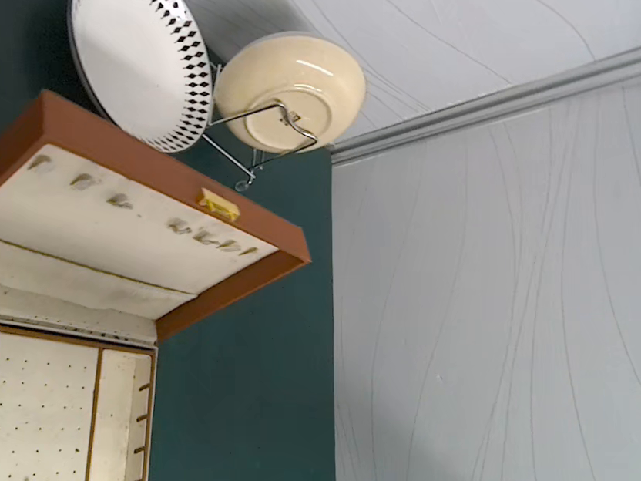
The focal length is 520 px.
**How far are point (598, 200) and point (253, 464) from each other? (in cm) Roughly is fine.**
57 cm

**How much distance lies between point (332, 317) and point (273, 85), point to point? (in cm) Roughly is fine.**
43 cm

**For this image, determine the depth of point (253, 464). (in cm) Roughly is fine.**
64 cm

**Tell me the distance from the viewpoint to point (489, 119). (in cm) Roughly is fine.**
90 cm

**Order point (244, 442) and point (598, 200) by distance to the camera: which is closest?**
point (244, 442)

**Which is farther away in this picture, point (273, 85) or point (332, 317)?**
point (332, 317)

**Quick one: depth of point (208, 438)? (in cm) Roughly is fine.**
57 cm

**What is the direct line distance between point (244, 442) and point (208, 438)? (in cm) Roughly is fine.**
7 cm

